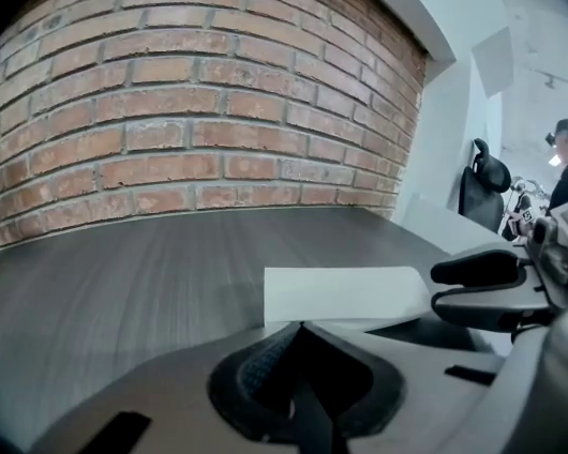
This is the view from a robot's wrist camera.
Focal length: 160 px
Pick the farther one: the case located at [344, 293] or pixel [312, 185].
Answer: I'd go with pixel [312, 185].
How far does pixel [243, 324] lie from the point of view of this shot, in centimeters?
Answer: Looks like 11.1 cm.
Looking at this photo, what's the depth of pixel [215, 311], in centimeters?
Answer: About 12.0 cm.
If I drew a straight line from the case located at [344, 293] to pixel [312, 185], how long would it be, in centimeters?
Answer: I get 31.8 cm.
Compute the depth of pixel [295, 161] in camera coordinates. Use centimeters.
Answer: About 35.3 cm.
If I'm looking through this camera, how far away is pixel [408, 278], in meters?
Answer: It's roughly 0.133 m from the lens.
